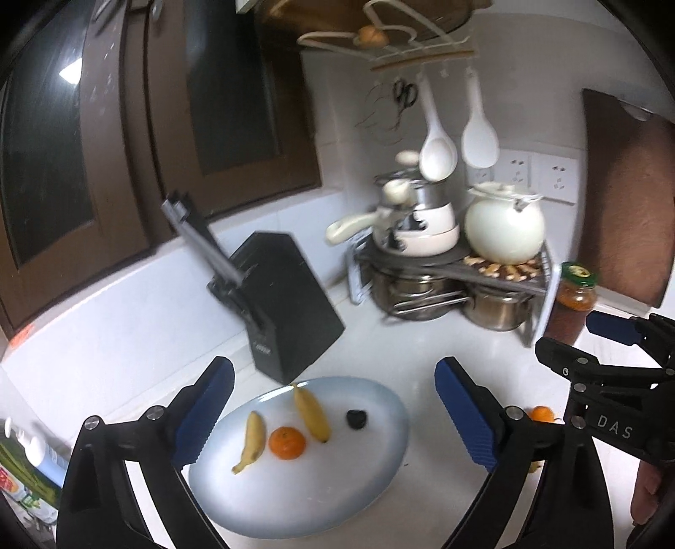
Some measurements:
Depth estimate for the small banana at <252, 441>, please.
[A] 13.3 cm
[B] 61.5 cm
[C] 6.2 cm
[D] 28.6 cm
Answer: D
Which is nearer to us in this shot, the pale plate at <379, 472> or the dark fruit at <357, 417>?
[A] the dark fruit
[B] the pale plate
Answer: B
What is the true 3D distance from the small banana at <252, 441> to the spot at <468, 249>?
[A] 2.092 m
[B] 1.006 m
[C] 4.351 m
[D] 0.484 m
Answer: D
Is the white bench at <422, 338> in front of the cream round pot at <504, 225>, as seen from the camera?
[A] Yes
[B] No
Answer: B
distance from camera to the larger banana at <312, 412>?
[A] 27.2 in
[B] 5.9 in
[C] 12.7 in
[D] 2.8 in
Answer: C
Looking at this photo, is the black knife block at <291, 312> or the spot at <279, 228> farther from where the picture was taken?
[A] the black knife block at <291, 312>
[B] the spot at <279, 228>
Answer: B
